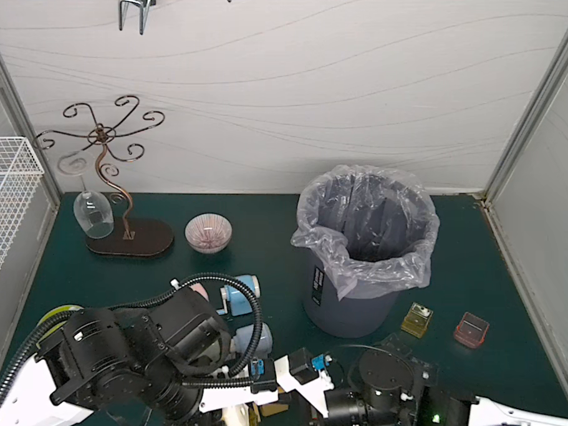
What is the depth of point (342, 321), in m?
0.98
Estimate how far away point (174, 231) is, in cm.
113.0
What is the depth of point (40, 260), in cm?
109.8
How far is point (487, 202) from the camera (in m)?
1.27
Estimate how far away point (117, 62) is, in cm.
97.4
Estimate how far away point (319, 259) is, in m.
0.80
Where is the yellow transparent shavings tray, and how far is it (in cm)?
(417, 319), 99.5 cm
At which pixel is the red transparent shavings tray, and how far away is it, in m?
(471, 331), 0.975 m
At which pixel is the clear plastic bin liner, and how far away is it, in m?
(368, 228), 0.973 m
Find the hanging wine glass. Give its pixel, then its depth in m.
(93, 213), 0.914 m
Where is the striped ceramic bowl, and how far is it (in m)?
(207, 232), 1.135 m
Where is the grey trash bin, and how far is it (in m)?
(327, 316), 0.980 m
